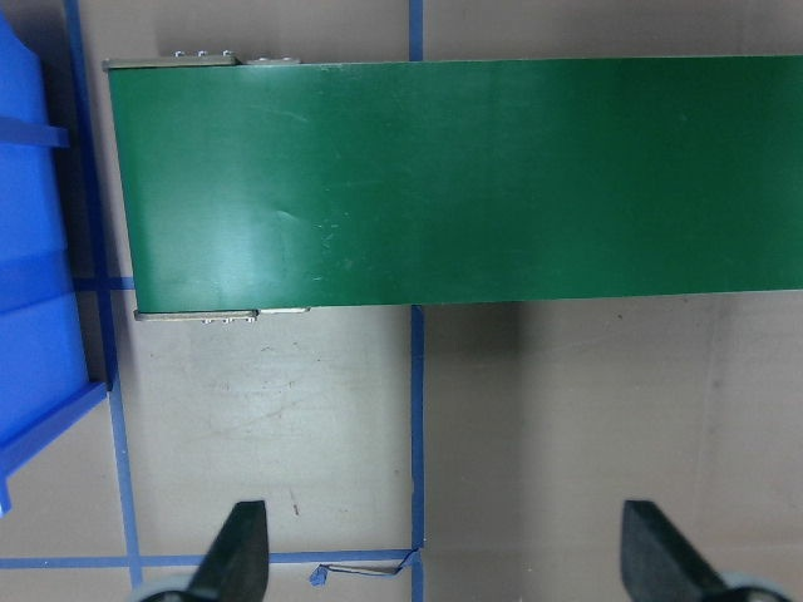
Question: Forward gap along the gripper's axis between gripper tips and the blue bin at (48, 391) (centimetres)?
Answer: 23.4

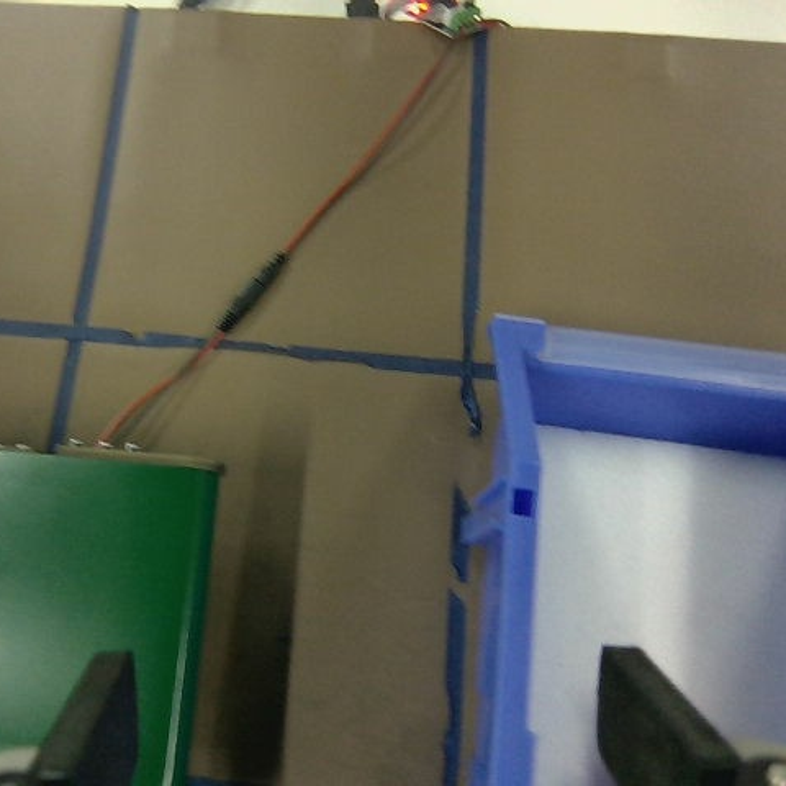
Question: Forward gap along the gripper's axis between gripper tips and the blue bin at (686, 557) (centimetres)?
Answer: 21.8

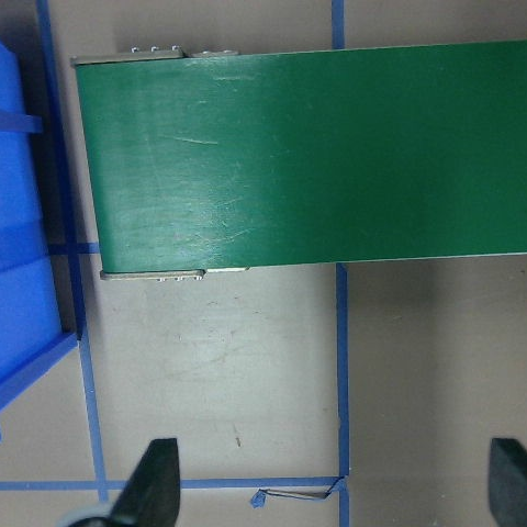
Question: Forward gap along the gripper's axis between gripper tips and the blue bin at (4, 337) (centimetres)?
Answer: 21.4

